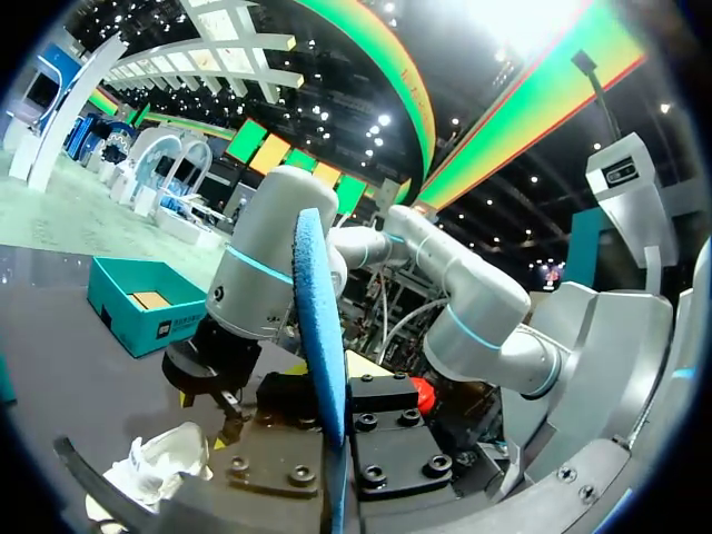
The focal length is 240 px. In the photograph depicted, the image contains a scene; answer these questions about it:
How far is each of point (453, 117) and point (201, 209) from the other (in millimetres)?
6247

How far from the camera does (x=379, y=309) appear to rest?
7.704 ft

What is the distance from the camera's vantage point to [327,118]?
19.016 feet

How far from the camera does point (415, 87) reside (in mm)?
3306

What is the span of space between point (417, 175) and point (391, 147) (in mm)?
1049

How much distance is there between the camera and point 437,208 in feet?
21.563

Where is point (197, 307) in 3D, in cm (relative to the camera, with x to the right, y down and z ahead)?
(-47.1, 12.9, 62.0)

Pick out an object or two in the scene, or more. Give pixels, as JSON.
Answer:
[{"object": "insole", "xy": [324, 368]}, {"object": "shoe", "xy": [161, 461]}]

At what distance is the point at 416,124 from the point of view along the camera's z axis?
4023 millimetres

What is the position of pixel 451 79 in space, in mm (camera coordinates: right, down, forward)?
(1953, -3547, 3095)

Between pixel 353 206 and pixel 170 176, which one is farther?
pixel 353 206

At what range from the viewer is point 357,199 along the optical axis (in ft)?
23.788

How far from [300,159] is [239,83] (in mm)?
3305

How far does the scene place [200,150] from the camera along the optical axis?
4.533 meters

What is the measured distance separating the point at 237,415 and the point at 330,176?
7563 mm

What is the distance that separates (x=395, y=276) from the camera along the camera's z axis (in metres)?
2.306

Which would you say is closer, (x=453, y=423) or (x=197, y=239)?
(x=453, y=423)

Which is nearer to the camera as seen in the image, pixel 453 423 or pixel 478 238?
pixel 453 423
